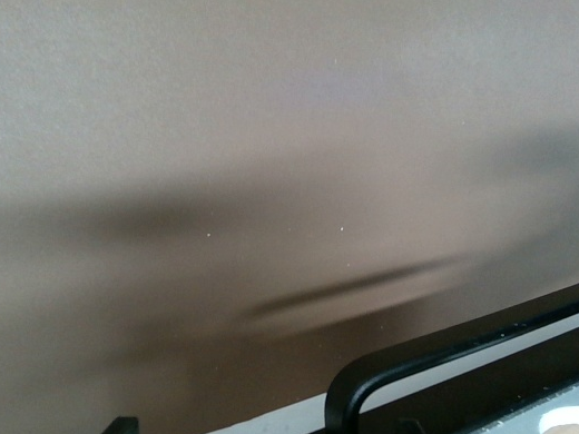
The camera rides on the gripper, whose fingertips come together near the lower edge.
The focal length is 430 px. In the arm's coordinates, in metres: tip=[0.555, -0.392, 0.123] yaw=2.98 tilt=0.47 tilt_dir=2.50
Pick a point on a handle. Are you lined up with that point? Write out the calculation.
Handle: at (400, 361)
Spot straight below the gripper: (267, 428)
Offset right in the picture ≈ 0.046 m
Offset up in the picture ≈ 0.028 m
Picture right, in the arm's axes = (cos(yaw), sin(yaw)) = (cos(2.98), sin(2.98)) = (-0.987, 0.161)
Picture up, in the arm's axes = (-sin(yaw), cos(yaw)) = (-0.161, -0.987)
Move = offset right × picture right + offset up × picture up = 0.046 × (-0.987, 0.161) + 0.028 × (-0.161, -0.987) = (-0.050, -0.020) m
Goal = tip + move = (0.555, -0.392) + (-0.050, -0.020) = (0.505, -0.412) m
Distance to move = √((-0.050)² + (-0.020)²) = 0.054 m
Lined up (within 0.02 m)? 0.054 ≥ 0.02, so no
